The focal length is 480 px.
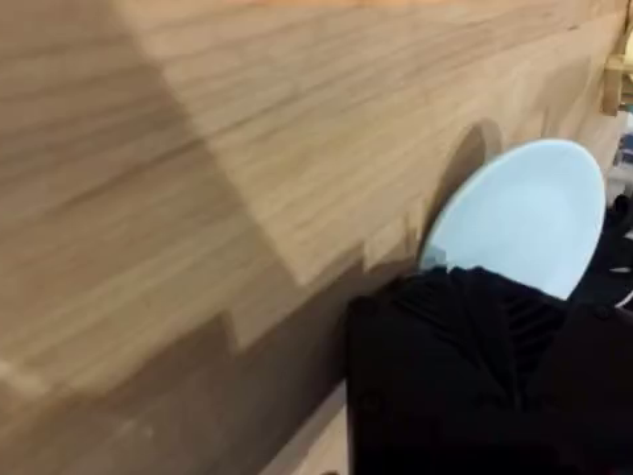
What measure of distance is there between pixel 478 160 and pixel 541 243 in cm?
4.9

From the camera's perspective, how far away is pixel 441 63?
16.2cm

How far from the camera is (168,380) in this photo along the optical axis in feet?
0.33

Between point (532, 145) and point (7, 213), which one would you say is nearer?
point (7, 213)

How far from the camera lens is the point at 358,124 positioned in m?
0.13

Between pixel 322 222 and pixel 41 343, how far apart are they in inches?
2.88

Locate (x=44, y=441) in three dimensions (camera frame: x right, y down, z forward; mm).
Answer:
(-45, 34, 81)

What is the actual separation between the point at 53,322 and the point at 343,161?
8.0 cm

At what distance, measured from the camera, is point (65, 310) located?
7.7 centimetres

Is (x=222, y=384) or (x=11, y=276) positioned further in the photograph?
(x=222, y=384)

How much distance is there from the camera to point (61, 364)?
0.261 ft

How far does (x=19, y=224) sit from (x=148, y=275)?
0.03m

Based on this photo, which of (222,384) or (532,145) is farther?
(532,145)

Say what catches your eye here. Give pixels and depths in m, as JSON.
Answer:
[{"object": "dish rack", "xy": [613, 85], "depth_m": 0.506}]

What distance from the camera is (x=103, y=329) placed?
3.31 inches

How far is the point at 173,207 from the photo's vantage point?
8.9 centimetres

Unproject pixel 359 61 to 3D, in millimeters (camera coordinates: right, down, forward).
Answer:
(11, -45, 123)

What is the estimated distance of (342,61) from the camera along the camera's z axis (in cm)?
11.7
